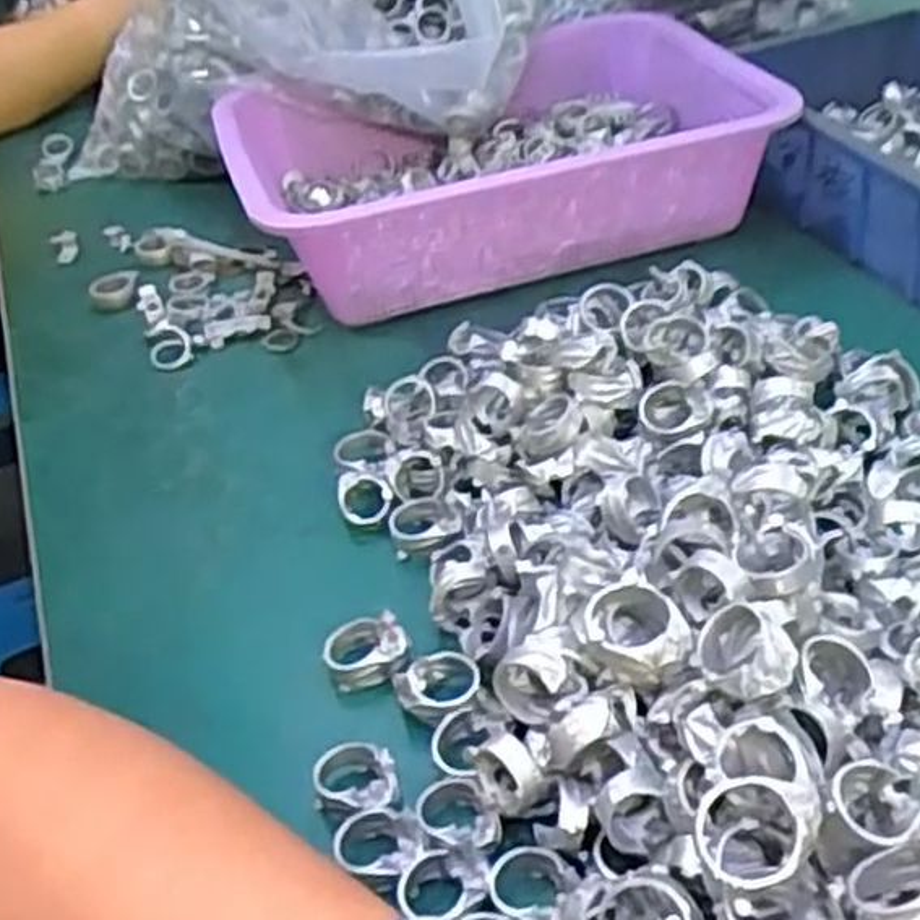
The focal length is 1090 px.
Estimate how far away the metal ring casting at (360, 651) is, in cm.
39.1
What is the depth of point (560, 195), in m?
0.618
